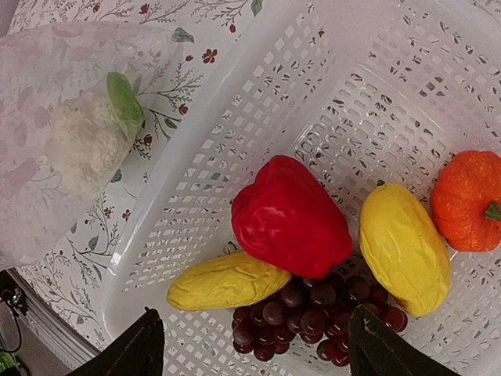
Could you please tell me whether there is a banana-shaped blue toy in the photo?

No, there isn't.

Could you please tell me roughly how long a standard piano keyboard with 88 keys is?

A standard 88-key piano keyboard is roughly 1.2 metres (about 4 feet) long.

How does the arm need to move the fingertips, in the gripper frame, to reach the orange fruit located at (467, 200) (cm)? Reply in plain English.

The fingertips will meet the orange fruit located at (467, 200) after a gripper-frame move of 14.7 cm right, 1.8 cm up and 6.1 cm forward.

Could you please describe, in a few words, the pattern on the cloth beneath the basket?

Flowers and leafy vines

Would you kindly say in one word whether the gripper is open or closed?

Open

Does pointing the jaws straight at the white perforated basket located at (235, 133) require an upward or a downward shift in the gripper camera image? Reply in plain English.

In the camera picture, the jaws need to travel toward the white perforated basket located at (235, 133) by going up.

